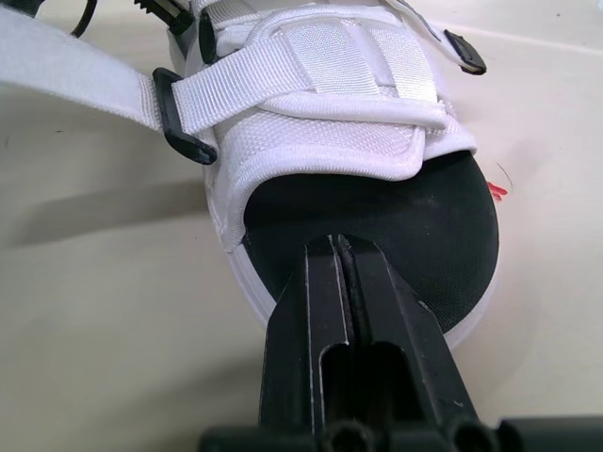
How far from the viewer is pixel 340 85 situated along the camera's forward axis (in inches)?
4.02

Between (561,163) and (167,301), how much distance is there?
169 millimetres

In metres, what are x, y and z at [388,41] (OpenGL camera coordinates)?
(0.026, 0.056, -0.112)

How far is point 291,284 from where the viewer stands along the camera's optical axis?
73 mm

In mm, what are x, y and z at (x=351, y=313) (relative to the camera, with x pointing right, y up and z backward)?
(8, -15, -63)

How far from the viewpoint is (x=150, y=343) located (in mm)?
99

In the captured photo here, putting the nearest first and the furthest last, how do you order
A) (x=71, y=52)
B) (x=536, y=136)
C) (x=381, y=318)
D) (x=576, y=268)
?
1. (x=381, y=318)
2. (x=71, y=52)
3. (x=576, y=268)
4. (x=536, y=136)

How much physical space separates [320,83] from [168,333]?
80 millimetres

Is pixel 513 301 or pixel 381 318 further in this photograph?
pixel 513 301

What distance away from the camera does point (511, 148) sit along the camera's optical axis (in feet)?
0.554

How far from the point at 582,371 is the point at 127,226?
14.4 cm

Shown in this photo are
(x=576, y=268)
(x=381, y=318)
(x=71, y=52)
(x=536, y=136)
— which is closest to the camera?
(x=381, y=318)

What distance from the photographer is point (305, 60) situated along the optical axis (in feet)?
0.341

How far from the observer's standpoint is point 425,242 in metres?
0.109

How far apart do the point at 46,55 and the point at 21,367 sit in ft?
0.261

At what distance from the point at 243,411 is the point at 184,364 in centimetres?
2.0

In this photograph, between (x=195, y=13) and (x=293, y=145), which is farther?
(x=195, y=13)

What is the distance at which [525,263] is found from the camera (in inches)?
4.57

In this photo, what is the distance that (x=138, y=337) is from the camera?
100 millimetres

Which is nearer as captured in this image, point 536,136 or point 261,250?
point 261,250

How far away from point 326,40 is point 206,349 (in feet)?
0.309

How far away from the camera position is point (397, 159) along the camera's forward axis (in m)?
0.100

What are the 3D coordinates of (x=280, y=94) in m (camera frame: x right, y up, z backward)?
(-0.007, 0.036, -0.099)
